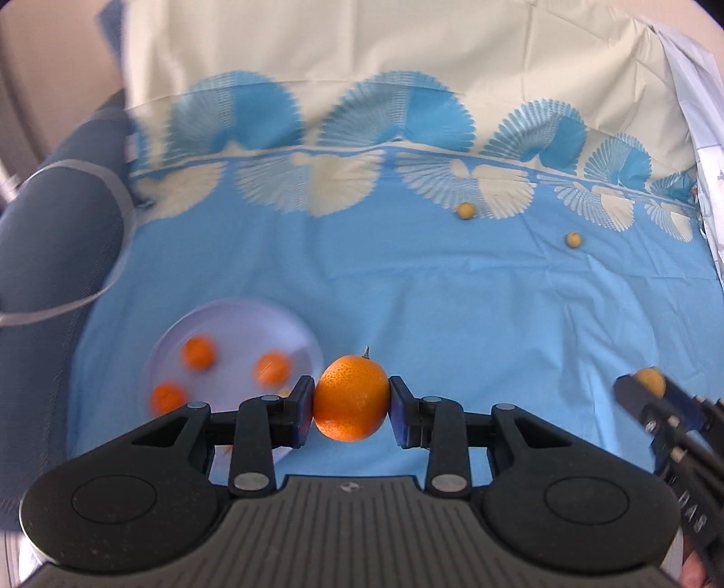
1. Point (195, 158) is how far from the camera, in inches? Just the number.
20.4
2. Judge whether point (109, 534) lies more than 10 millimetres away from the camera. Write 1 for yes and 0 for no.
1
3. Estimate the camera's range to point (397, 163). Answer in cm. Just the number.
52.1
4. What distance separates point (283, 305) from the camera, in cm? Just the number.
39.3
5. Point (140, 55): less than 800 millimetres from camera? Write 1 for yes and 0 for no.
1
